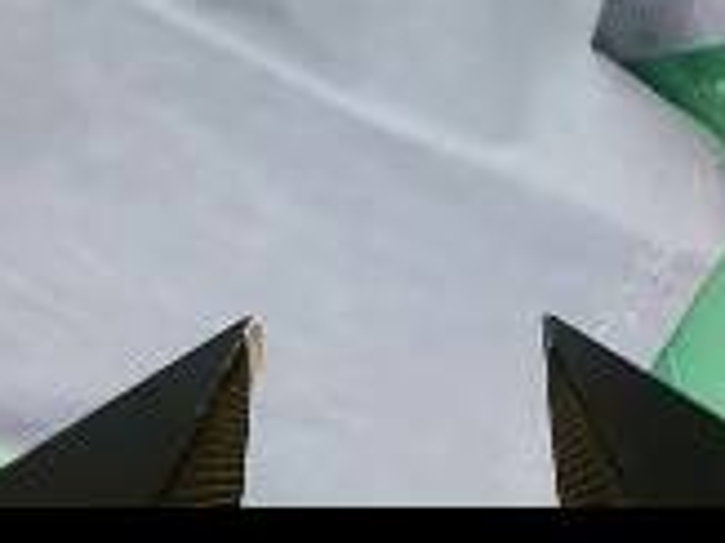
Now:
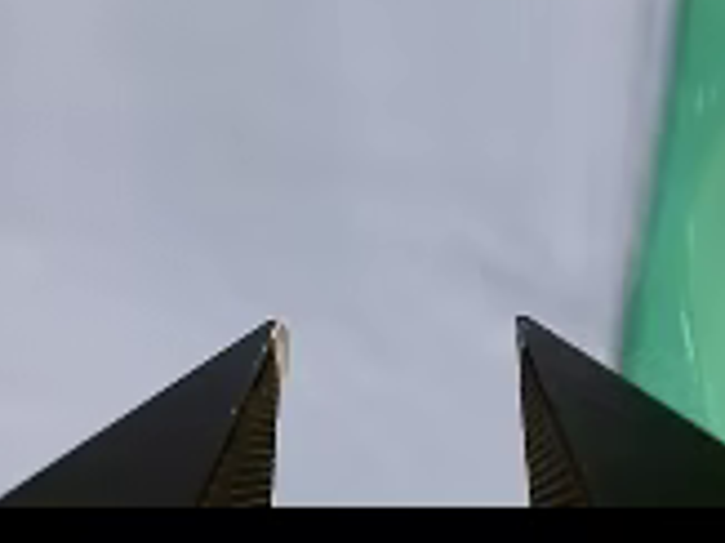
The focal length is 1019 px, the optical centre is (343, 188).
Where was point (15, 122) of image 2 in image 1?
hidden
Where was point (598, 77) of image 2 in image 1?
out of view
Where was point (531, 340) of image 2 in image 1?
on the gripper
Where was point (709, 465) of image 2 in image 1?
on the gripper
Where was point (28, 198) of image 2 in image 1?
hidden
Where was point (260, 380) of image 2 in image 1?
on the gripper
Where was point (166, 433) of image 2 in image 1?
on the gripper
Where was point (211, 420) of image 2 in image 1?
on the gripper
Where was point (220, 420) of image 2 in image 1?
on the gripper
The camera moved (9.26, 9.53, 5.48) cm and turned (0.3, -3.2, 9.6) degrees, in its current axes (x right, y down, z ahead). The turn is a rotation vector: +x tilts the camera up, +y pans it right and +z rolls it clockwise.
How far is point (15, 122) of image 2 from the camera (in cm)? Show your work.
In image 1: hidden, so can't triangulate
Estimated depth ≈ 30.2 cm
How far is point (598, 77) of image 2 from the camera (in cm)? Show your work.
In image 1: out of view, so can't triangulate
Estimated depth ≈ 27.2 cm
